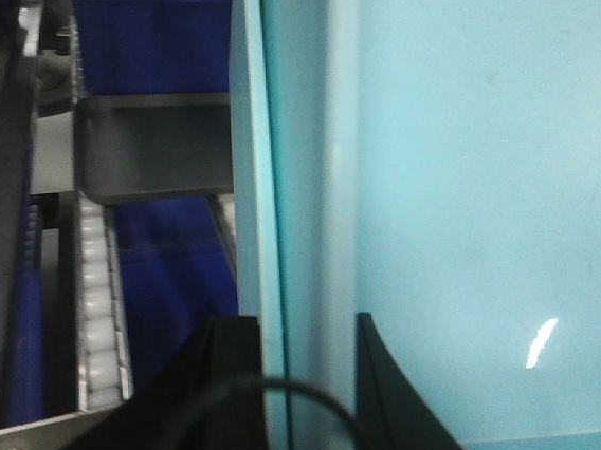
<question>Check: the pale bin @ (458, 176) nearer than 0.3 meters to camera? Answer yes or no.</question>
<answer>Yes.</answer>
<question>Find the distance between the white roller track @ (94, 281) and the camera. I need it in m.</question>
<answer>Approx. 0.491 meters.</answer>
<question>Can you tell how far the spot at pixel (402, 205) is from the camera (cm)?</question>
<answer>Approx. 16.3 centimeters.</answer>
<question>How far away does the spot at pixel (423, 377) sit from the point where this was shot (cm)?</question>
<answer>Approx. 17.1 centimeters.</answer>
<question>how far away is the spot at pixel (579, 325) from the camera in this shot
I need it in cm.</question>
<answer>Approx. 18.4 centimeters.</answer>
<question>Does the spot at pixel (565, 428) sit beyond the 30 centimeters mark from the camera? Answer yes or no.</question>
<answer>No.</answer>
